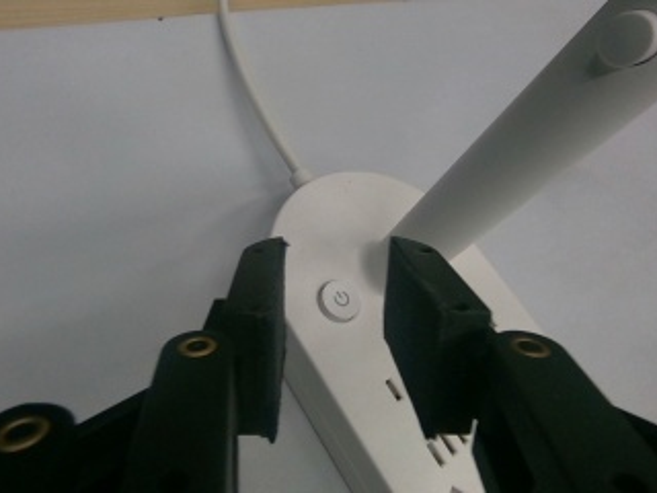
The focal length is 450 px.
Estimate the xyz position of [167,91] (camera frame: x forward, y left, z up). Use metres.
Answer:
(0.221, 0.083, 0.079)

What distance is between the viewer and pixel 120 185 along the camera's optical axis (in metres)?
0.187

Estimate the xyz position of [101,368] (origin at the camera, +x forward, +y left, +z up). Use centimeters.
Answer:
(15.1, 8.0, -4.3)

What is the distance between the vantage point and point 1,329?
14.5cm

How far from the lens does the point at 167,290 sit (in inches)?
6.82

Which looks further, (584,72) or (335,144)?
(335,144)

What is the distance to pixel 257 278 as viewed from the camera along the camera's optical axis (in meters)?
0.087

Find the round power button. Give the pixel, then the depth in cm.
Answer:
(337, 300), 16.2 cm

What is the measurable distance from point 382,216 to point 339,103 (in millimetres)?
103

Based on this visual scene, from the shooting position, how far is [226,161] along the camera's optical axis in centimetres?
21.4

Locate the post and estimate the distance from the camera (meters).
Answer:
(538, 124), 0.106 meters

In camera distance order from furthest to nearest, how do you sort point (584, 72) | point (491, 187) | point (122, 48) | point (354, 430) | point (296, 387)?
point (122, 48), point (296, 387), point (354, 430), point (491, 187), point (584, 72)

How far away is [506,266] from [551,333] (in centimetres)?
4.1

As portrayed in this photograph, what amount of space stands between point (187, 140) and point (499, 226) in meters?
0.178

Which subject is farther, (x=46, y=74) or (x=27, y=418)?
(x=46, y=74)

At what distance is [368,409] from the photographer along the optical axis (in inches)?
5.88

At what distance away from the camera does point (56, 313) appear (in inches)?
6.06

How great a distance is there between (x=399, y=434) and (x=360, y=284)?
54mm

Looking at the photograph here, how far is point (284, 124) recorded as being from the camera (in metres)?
0.240
